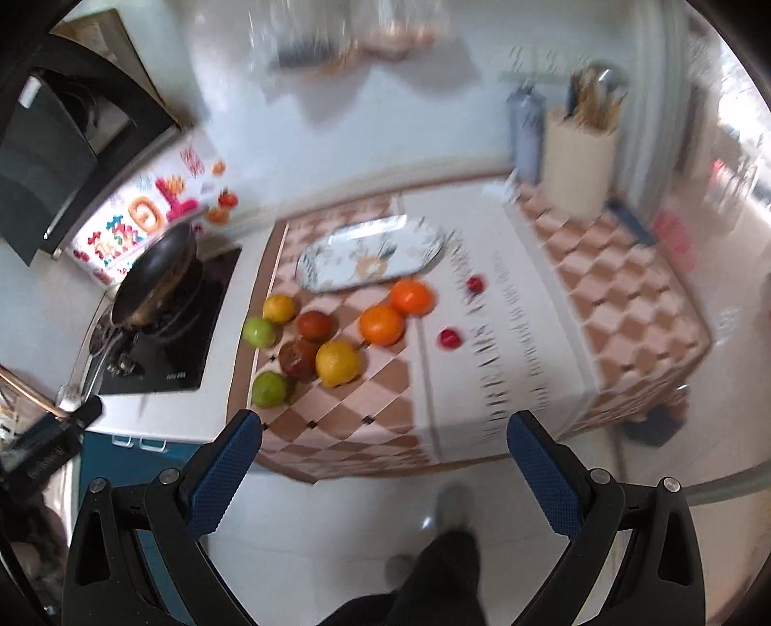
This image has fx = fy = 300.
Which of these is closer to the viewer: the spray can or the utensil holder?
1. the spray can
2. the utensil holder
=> 2. the utensil holder
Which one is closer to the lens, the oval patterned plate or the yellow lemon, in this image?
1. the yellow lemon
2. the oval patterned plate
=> 1. the yellow lemon
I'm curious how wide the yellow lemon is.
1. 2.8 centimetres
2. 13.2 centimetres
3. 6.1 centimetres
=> 3. 6.1 centimetres
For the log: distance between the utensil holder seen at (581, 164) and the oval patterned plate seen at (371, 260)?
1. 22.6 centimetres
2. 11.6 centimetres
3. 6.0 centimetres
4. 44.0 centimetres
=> 4. 44.0 centimetres
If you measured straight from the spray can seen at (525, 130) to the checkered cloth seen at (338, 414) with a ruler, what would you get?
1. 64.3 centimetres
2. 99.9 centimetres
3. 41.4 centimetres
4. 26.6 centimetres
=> 1. 64.3 centimetres
